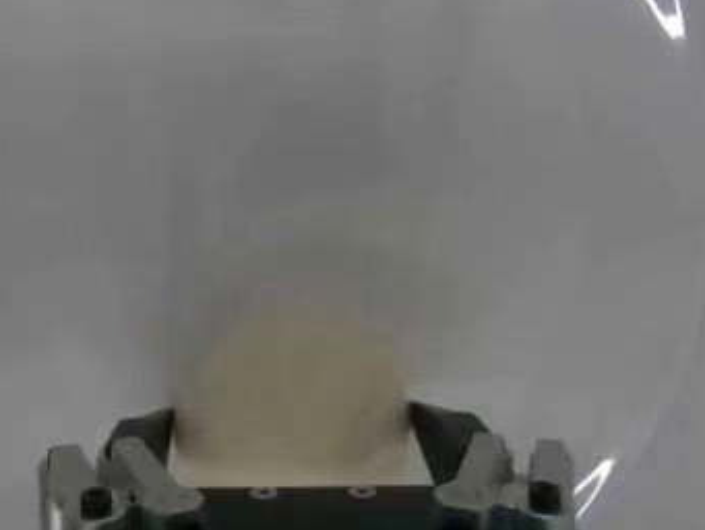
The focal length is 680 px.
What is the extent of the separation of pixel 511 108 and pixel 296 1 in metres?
0.089

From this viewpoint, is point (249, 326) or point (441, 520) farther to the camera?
point (249, 326)

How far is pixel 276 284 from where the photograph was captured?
0.240 metres

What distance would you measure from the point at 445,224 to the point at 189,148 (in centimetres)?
9.8

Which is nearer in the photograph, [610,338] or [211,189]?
[211,189]

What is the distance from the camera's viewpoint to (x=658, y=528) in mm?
306

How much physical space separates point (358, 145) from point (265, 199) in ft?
0.128

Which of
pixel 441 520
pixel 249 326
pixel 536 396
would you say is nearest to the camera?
pixel 441 520

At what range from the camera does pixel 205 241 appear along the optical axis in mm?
230

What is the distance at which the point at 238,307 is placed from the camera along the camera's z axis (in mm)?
236

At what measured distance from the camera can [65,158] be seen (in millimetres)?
212

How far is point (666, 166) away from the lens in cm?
28.3

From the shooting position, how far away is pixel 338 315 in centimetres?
24.9

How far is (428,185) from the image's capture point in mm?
256

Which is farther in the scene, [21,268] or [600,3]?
[600,3]

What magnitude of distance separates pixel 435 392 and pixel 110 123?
0.152 meters

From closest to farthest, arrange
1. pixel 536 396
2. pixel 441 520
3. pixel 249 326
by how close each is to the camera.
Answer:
pixel 441 520, pixel 249 326, pixel 536 396

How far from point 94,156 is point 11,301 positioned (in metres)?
0.054

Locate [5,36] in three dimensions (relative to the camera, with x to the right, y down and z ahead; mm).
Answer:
(-109, -72, 201)

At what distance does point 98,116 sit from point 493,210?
0.147m

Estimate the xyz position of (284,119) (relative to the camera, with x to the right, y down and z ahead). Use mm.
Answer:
(-24, -51, 236)

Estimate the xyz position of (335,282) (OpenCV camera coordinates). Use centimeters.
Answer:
(-0.7, 0.6, 24.7)

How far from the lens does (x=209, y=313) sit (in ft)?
0.763
